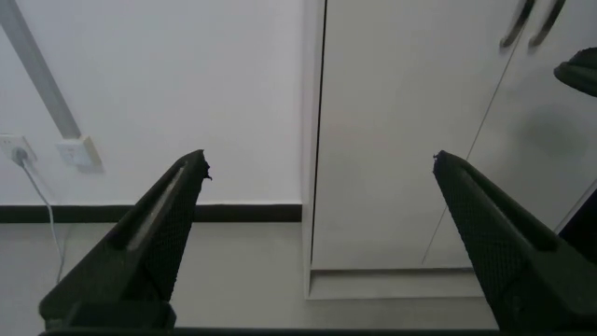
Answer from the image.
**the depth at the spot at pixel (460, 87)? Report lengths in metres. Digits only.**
0.337

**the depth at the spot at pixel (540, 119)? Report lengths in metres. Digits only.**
0.364

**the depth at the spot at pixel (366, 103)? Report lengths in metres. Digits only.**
0.344

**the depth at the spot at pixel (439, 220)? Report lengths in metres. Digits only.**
0.473

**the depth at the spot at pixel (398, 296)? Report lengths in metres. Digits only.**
0.617

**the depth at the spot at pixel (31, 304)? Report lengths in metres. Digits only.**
0.594

